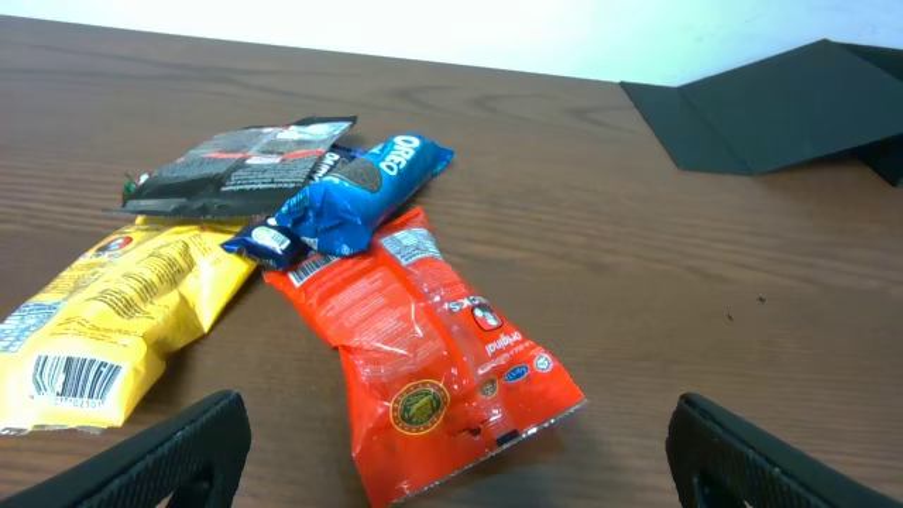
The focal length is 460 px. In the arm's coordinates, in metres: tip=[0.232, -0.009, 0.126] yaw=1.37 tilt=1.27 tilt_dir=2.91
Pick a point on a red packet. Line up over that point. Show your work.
Red packet: at (425, 346)
Where the gripper would land: below the image
Offset right in the image ≈ -0.002 m
Offset up in the image ≈ 0.085 m
Image right, in the arm's axes = (cos(yaw), sin(yaw)) = (cos(1.37), sin(1.37)) = (0.199, 0.980)
Image up, in the arm's axes = (-sin(yaw), cos(yaw)) = (-0.980, 0.199)
Move = offset right × image right + offset up × image up = -0.002 × (0.199, 0.980) + 0.085 × (-0.980, 0.199) = (-0.084, 0.015) m
Target = tip + move = (0.232, -0.009) + (-0.084, 0.015) = (0.148, 0.006) m
Length of the move = √((-0.084)² + 0.015²) = 0.085 m
Lined up before moving (within 0.02 m)? 0.085 ≥ 0.02, so no
